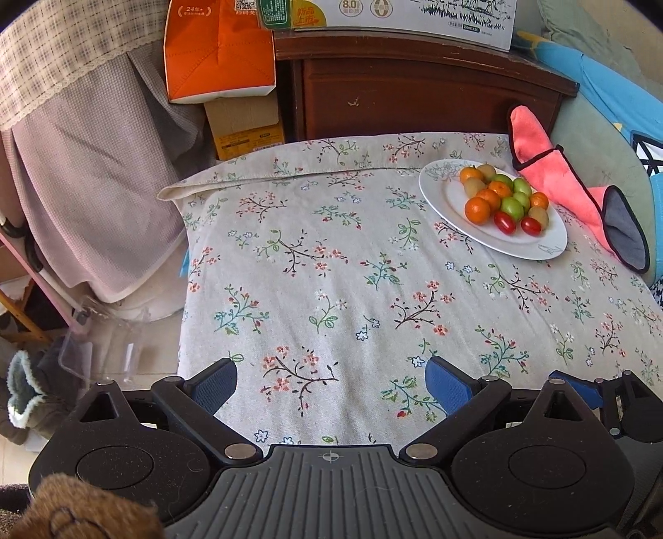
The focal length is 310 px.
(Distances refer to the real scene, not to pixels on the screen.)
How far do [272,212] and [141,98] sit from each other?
0.286 metres

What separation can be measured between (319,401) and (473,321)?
5.67 inches

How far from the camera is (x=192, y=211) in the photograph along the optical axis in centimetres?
39.1

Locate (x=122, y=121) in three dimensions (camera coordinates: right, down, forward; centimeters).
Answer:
(-30.7, -24.1, 32.6)

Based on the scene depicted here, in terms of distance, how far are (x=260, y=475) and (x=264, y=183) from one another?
359mm

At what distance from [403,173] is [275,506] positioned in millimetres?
404

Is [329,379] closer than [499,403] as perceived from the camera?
No

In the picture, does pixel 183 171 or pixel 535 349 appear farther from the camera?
pixel 183 171

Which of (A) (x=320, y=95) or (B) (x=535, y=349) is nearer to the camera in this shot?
(B) (x=535, y=349)

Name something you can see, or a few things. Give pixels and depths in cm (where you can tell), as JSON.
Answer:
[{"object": "checked curtain", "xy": [83, 124]}, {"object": "dark wooden cabinet", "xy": [414, 91], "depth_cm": 34.7}, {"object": "white oval plate", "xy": [435, 186], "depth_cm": 34.5}]

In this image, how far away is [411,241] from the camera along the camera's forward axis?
299 mm

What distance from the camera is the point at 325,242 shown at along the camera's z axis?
11.85 inches

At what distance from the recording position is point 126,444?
2.13 inches

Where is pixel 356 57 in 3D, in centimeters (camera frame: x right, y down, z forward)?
(2.8, -27.1, 29.0)

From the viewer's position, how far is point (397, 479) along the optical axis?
52 mm

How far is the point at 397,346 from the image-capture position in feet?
0.761

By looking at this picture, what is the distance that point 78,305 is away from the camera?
0.529 meters

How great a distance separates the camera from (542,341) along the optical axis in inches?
8.84
